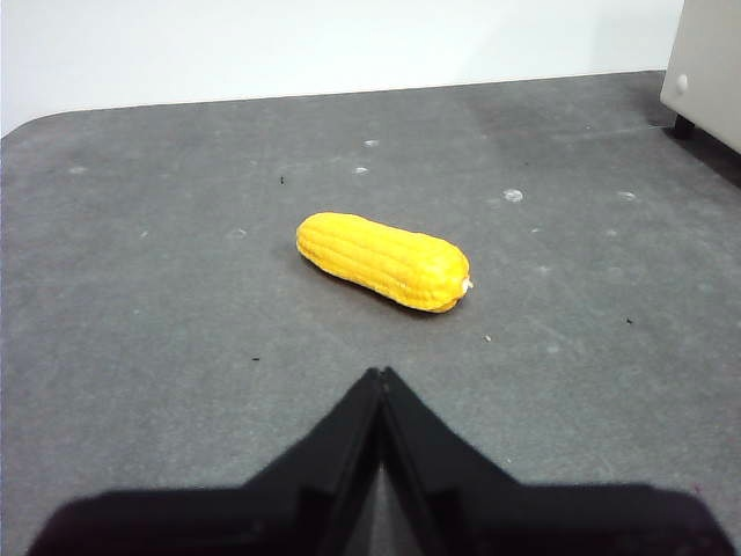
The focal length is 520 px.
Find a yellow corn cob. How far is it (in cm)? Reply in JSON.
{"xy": [415, 269], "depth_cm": 30.1}
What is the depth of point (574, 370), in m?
0.281
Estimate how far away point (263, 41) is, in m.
0.675
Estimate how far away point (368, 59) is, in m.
0.701
